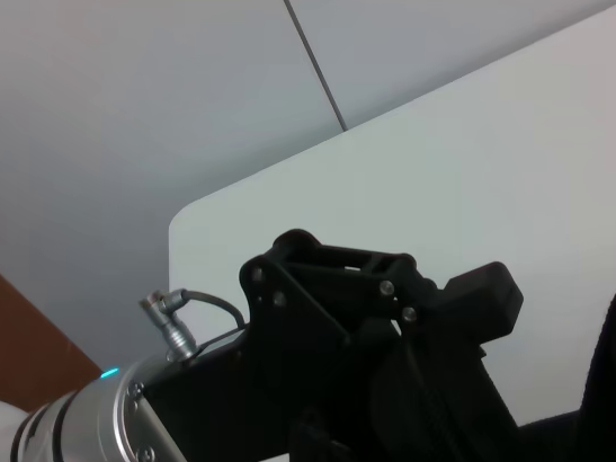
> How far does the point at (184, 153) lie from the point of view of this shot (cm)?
67.1
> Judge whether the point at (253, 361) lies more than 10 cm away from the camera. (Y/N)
Y
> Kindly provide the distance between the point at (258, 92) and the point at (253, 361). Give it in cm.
45.7
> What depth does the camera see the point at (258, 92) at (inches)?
25.0
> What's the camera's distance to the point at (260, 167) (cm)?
68.9
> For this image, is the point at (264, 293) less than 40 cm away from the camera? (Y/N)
Y
